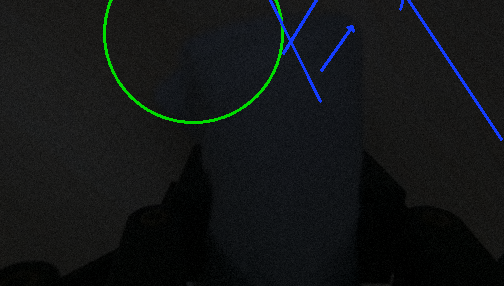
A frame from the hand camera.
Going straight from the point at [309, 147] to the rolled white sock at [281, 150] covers 0.7 cm.
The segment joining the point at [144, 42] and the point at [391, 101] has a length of 11.8 cm.
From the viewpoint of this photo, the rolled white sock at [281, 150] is 7.5 cm away.
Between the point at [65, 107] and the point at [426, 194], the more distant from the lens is the point at [426, 194].
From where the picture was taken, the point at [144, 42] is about 14.3 cm away.
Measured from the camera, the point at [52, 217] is 14.1 cm away.
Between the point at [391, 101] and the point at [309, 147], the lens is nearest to the point at [309, 147].
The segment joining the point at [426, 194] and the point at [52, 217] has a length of 17.5 cm.
